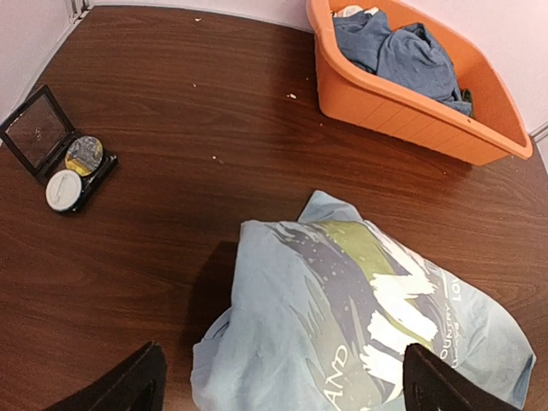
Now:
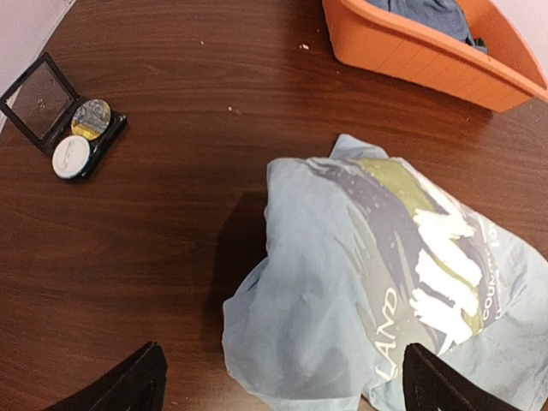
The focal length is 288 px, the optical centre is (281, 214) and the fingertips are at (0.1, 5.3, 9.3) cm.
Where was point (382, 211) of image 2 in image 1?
[339, 278]
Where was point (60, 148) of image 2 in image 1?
[54, 181]
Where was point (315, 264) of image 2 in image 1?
[270, 327]
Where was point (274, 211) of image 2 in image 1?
[238, 277]
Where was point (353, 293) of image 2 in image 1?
[303, 351]
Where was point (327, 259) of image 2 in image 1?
[281, 324]
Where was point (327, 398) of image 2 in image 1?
out of view
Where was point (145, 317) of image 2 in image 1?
[124, 346]
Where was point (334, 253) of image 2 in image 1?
[288, 318]
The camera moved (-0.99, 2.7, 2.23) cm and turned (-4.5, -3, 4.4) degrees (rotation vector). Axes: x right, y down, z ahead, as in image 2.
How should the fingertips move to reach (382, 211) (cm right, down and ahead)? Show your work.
In image 1: (339, 278)
Lens distortion: small
With the camera's turn undone = (339, 278) rotated by (4.5, 3, -4.4) degrees = (358, 250)
Parallax in y = 250 − 211 = 39 px
Pixels from centre = 250 − 214 = 36 px
Depth = (focal length × move down − pixels from centre × move ahead) / parallax = (288 × 2.7 − 36 × 2.23) / 39 = (777.6 − 80.28) / 39 = 697.32 / 39 = 17.9 cm
Right of the camera ≈ 6.5 cm
Down from the camera ≈ -0.2 cm
Offset = (right, down, depth) − fingertips = (6.5, -0.2, 17.9) − (0.1, 5.3, 9.3) = (6.4, -5.5, 8.6) cm
Would closing now pinch that exact spot? no
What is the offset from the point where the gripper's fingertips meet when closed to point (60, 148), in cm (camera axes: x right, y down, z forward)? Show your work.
In image 1: (54, 181)
Lens distortion: too large to triangulate
Depth by eye ≈ 20.9 cm
Right of the camera ≈ -20.5 cm
Down from the camera ≈ -6.1 cm
Offset = (right, down, depth) − fingertips = (-20.5, -6.1, 20.9) − (0.1, 5.3, 9.3) = (-20.6, -11.4, 11.6) cm
Would closing now pinch that exact spot? no
